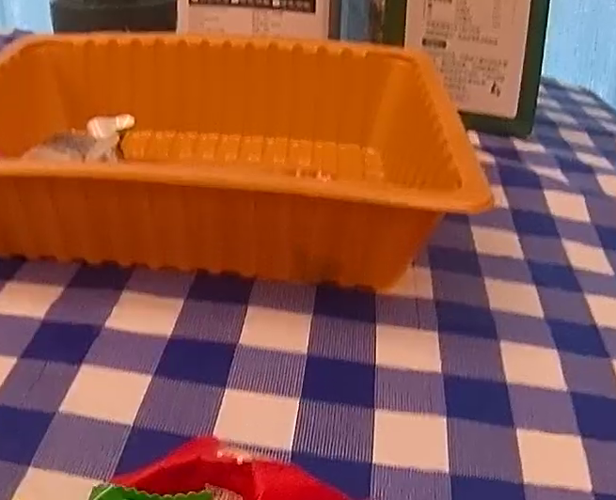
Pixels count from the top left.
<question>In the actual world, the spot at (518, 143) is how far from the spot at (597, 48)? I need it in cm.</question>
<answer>33.6cm</answer>
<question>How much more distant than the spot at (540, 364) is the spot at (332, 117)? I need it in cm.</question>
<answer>16.5cm</answer>
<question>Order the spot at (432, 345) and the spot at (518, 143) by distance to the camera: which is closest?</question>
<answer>The spot at (432, 345)</answer>
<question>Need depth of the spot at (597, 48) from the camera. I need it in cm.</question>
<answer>76.3cm</answer>
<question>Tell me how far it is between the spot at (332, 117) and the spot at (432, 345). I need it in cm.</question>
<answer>20.8cm</answer>
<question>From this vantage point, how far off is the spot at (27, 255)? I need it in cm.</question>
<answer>32.4cm</answer>
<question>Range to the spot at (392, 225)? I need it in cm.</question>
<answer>29.7cm</answer>
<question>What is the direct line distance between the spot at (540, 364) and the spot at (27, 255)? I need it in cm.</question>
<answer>24.3cm</answer>
